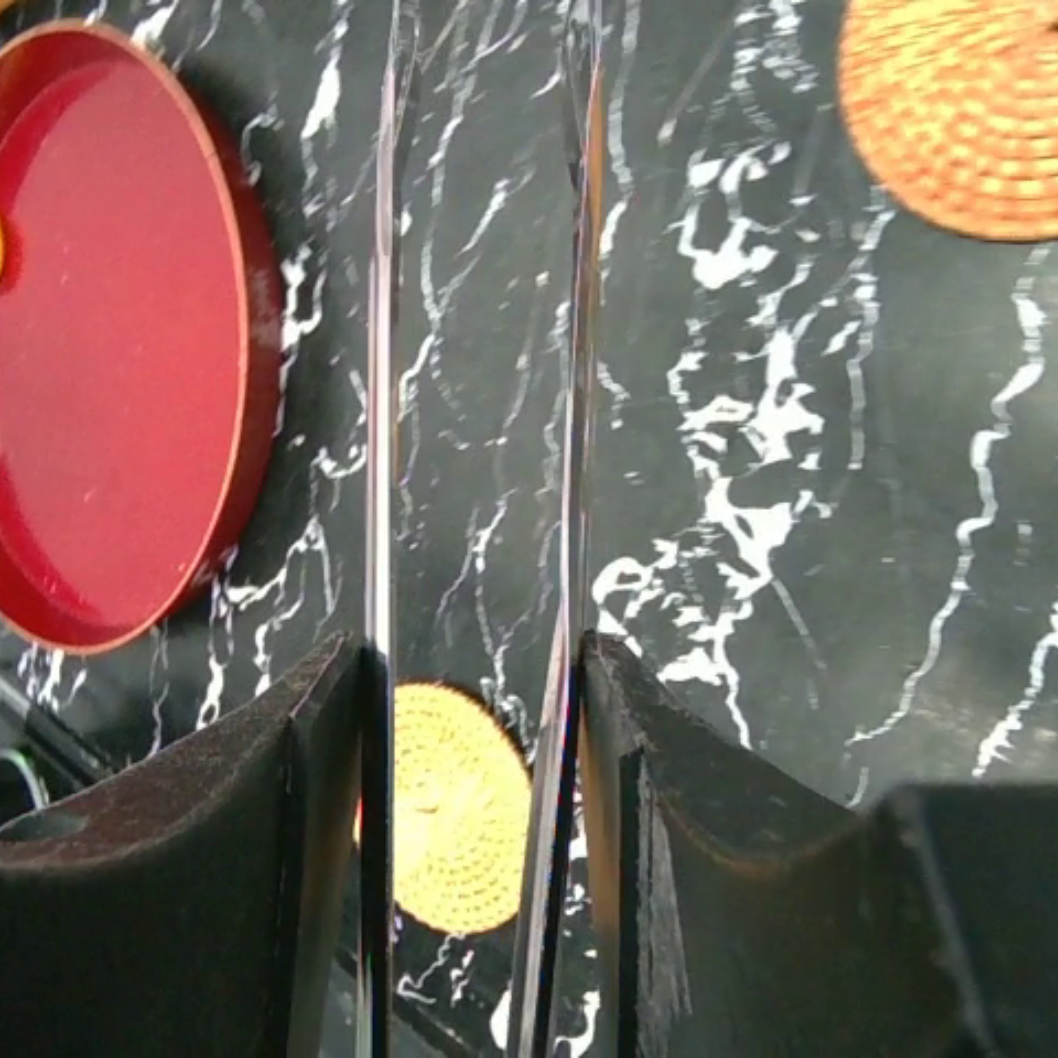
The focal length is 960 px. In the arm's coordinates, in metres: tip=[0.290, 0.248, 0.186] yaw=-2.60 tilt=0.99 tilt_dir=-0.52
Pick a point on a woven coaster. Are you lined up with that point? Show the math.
Woven coaster: at (1041, 111)
Going straight down, the gripper lands at: (821, 572)
Error right in the picture ≈ 0.057 m
Error up in the picture ≈ 0.121 m
Picture right, in the arm's axes = (cos(yaw), sin(yaw)) = (cos(-2.60), sin(-2.60)) = (-0.857, -0.516)
Picture up, in the arm's axes = (-sin(yaw), cos(yaw)) = (0.516, -0.857)
Move = error right × picture right + error up × picture up = 0.057 × (-0.857, -0.516) + 0.121 × (0.516, -0.857) = (0.014, -0.133) m
Target = tip + move = (0.290, 0.248) + (0.014, -0.133) = (0.304, 0.115) m
Length of the move = √(0.014² + (-0.133)²) = 0.134 m
Lined up (within 0.02 m)? 0.134 ≥ 0.02, so no
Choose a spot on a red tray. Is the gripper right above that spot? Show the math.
Red tray: at (93, 375)
Going straight down, the gripper lands at: (821, 572)
Error right in the picture ≈ -0.369 m
Error up in the picture ≈ 0.083 m
Picture right, in the arm's axes = (cos(yaw), sin(yaw)) = (cos(-2.60), sin(-2.60)) = (-0.857, -0.516)
Picture up, in the arm's axes = (-sin(yaw), cos(yaw)) = (0.516, -0.857)
Move = error right × picture right + error up × picture up = -0.369 × (-0.857, -0.516) + 0.083 × (0.516, -0.857) = (0.359, 0.119) m
Target = tip + move = (0.290, 0.248) + (0.359, 0.119) = (0.649, 0.367) m
Length of the move = √(0.359² + 0.119²) = 0.378 m
Lined up (within 0.02 m)? 0.378 ≥ 0.02, so no
